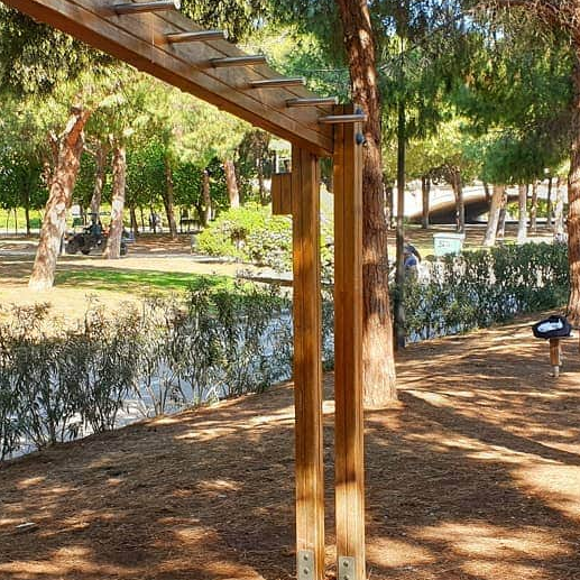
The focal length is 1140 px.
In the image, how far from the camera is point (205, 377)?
11.8 m

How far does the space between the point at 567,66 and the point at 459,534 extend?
38.9 ft

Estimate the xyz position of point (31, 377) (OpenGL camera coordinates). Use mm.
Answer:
(-2177, -738, -9493)

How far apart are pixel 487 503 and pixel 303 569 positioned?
77.1 inches

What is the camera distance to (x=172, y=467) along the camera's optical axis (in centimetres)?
826

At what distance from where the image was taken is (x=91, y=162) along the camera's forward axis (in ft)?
153

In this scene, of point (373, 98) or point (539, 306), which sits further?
point (539, 306)

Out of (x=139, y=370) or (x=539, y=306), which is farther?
(x=539, y=306)

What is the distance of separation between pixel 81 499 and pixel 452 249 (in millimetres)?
22226

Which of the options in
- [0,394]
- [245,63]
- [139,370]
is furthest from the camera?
[139,370]

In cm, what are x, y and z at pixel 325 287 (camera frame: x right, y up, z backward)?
(47, 3, -1520)

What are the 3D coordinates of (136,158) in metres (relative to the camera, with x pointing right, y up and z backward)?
(-6.90, 5.89, -50.70)

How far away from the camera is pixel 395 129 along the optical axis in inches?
819

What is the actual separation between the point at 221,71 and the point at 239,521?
320cm

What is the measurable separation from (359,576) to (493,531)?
52.7 inches

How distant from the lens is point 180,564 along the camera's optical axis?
5.76 m

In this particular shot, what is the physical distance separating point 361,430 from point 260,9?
22.6 ft

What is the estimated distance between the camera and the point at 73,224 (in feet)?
191

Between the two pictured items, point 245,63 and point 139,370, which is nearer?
point 245,63

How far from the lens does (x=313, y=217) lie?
5.02 m

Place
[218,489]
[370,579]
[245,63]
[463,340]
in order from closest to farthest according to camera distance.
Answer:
[245,63], [370,579], [218,489], [463,340]

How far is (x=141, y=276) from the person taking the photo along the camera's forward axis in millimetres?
25750

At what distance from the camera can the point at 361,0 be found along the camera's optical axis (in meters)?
9.54
